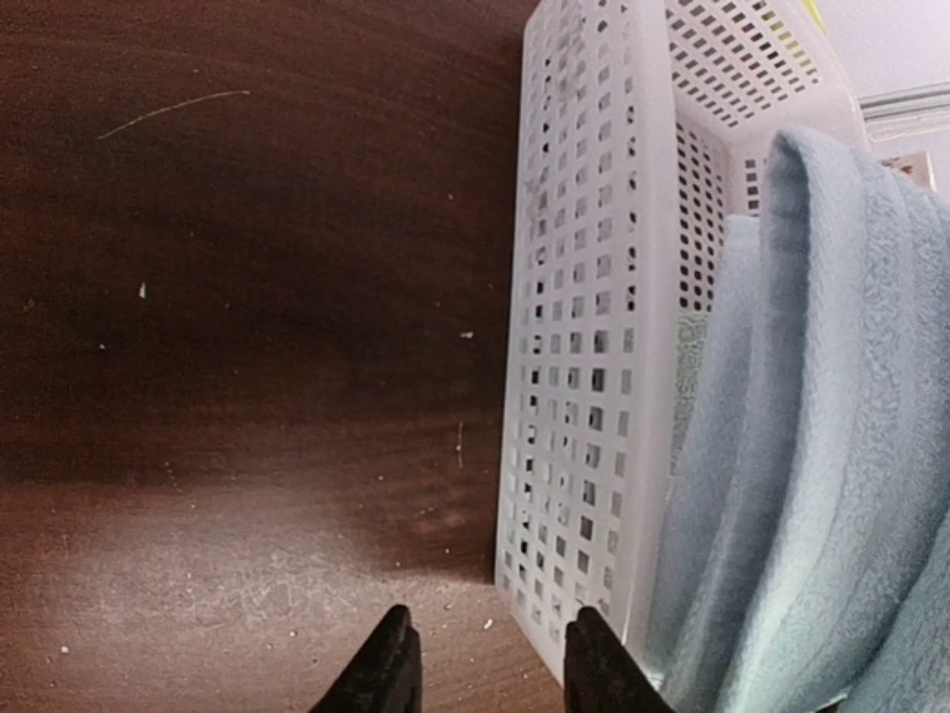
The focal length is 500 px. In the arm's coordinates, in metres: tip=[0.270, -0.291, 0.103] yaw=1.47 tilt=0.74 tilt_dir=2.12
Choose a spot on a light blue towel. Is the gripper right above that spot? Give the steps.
Light blue towel: at (836, 496)
Going straight down, the gripper lands at: (339, 518)
Gap right in the image ≈ 0.025 m
Gap up in the image ≈ 0.034 m
Image right, in the arm's axes = (cos(yaw), sin(yaw)) = (cos(1.47), sin(1.47)) = (0.101, 0.995)
Image up, in the arm's axes = (-sin(yaw), cos(yaw)) = (-0.995, 0.101)
Move = gap right * image right + gap up * image up = 0.025 * (0.101, 0.995) + 0.034 * (-0.995, 0.101) = (-0.031, 0.028) m
Goal = tip + move = (0.270, -0.291) + (-0.031, 0.028) = (0.239, -0.263) m
Distance to move = sqrt((-0.031)^2 + 0.028^2) = 0.042 m
Lined up (within 0.02 m)? 0.042 >= 0.02, so no
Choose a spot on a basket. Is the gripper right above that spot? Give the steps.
Basket: at (655, 100)
Going straight down, the gripper lands at: (339, 518)
Gap right in the image ≈ 0.037 m
Gap up in the image ≈ 0.117 m
Image right, in the arm's axes = (cos(yaw), sin(yaw)) = (cos(1.47), sin(1.47)) = (0.101, 0.995)
Image up, in the arm's axes = (-sin(yaw), cos(yaw)) = (-0.995, 0.101)
Move = gap right * image right + gap up * image up = 0.037 * (0.101, 0.995) + 0.117 * (-0.995, 0.101) = (-0.113, 0.049) m
Goal = tip + move = (0.270, -0.291) + (-0.113, 0.049) = (0.157, -0.242) m
Distance to move = sqrt((-0.113)^2 + 0.049^2) = 0.123 m
Lined up (within 0.02 m)? 0.123 >= 0.02, so no
